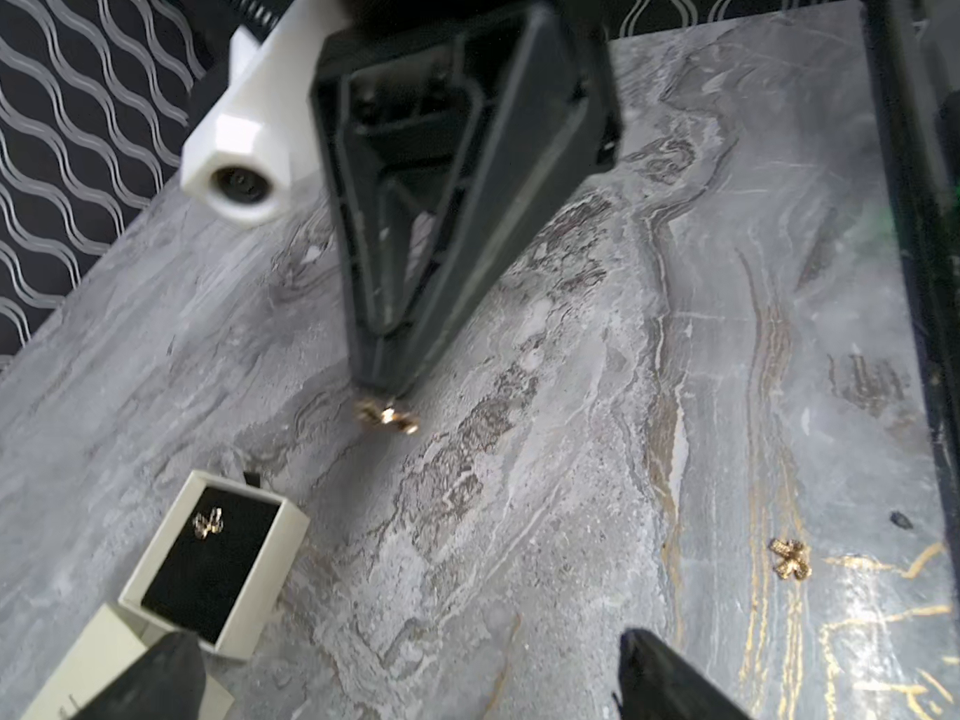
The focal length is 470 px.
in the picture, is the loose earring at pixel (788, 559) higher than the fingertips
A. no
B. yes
B
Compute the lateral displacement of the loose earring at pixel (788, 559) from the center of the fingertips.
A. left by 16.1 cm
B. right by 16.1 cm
B
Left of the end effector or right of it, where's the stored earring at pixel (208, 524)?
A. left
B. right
A
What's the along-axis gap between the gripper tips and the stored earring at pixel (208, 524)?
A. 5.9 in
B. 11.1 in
A
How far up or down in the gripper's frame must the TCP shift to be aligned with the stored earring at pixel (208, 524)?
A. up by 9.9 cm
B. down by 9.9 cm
B
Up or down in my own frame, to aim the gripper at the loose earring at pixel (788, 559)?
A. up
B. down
B
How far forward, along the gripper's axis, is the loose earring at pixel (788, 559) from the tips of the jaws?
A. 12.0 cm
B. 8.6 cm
B
